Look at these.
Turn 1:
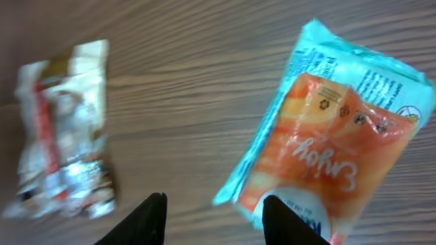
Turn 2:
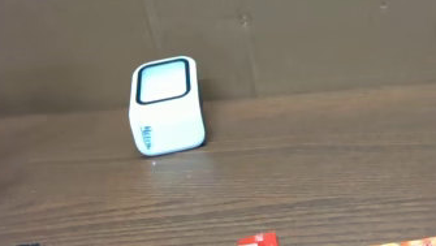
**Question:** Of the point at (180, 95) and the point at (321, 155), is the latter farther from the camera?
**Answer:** No

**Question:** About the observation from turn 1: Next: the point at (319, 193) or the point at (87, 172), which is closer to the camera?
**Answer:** The point at (319, 193)

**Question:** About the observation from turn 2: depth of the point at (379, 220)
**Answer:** Approximately 13.9 inches

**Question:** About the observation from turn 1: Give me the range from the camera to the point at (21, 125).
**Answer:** Approximately 14.6 inches

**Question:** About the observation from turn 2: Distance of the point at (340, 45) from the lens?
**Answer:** Approximately 22.6 inches

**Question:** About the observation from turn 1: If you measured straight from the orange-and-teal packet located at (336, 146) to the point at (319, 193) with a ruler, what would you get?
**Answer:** Approximately 0.9 inches

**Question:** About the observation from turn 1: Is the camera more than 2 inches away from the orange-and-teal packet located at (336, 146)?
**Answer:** Yes

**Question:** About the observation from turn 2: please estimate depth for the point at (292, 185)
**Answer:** Approximately 16.7 inches

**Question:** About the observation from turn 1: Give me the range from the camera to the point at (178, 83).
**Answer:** Approximately 10.9 inches

